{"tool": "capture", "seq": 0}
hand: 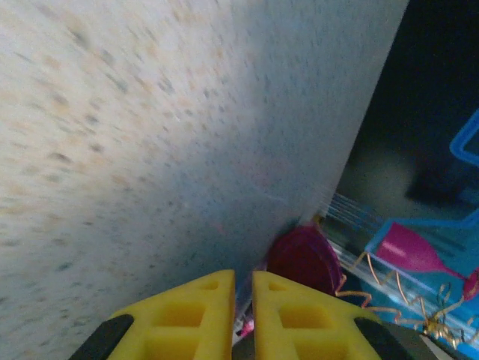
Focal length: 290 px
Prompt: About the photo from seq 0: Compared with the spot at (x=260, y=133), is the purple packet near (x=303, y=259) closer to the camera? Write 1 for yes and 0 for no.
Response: 0

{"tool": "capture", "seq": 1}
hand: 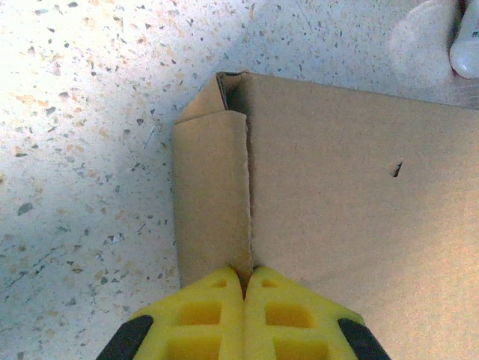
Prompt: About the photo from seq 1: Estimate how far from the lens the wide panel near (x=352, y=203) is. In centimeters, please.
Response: 11.7 centimeters.

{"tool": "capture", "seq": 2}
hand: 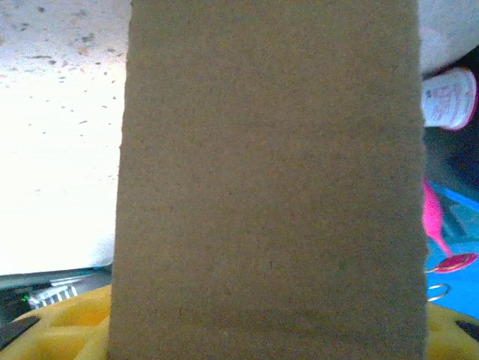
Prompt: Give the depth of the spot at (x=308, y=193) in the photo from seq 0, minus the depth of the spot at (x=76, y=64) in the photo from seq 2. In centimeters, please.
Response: 32.2 centimeters.

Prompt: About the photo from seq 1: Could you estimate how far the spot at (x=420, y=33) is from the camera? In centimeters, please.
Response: 31.1 centimeters.

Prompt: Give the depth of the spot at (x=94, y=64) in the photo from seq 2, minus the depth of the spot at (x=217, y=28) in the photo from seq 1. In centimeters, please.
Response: -2.4 centimeters.

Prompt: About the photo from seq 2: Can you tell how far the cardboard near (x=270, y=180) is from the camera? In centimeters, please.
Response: 5.6 centimeters.

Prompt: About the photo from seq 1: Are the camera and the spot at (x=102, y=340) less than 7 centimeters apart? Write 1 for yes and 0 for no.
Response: 0

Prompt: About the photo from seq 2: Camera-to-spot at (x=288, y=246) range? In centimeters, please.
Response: 5.5 centimeters.

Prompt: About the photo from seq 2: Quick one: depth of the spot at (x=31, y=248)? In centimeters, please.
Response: 29.5 centimeters.

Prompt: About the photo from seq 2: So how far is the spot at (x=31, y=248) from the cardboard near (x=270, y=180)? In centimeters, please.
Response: 33.3 centimeters.

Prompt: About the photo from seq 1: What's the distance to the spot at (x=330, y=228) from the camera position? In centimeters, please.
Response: 11.2 centimeters.

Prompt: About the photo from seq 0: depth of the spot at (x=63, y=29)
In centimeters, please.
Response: 6.4 centimeters.

